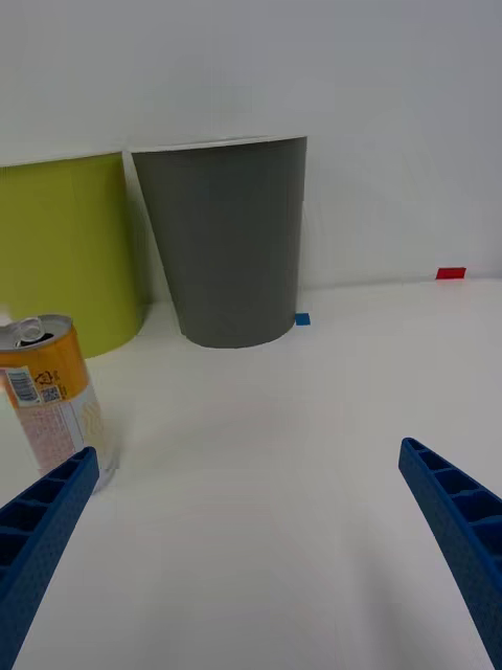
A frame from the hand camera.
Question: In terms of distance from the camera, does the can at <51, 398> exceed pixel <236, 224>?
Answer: no

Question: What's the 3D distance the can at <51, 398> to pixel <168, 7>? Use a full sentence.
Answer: From the can at <51, 398> to pixel <168, 7> it is 48.9 cm.

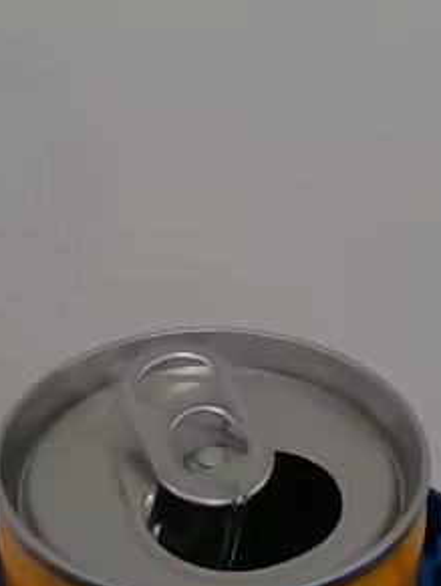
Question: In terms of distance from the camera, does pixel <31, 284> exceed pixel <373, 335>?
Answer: no

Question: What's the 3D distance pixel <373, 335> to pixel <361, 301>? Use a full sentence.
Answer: From pixel <373, 335> to pixel <361, 301> it is 1.2 cm.

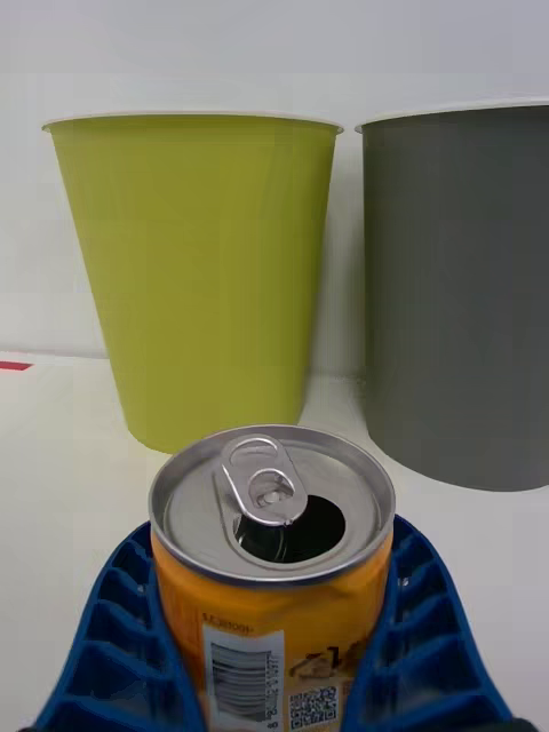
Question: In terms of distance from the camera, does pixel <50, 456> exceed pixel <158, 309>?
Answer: yes

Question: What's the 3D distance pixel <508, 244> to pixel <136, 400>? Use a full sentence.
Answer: From pixel <508, 244> to pixel <136, 400> it is 26.5 cm.

